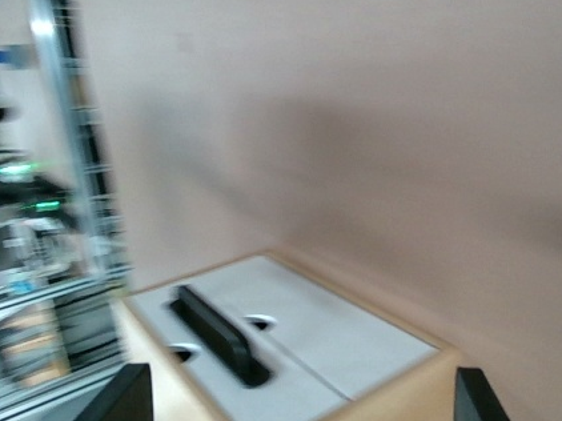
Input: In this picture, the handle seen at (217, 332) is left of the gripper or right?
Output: Left
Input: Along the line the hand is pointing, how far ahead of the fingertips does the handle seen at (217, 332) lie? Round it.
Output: 30cm
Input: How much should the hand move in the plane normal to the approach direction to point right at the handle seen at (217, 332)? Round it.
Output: 10cm left, 11cm down
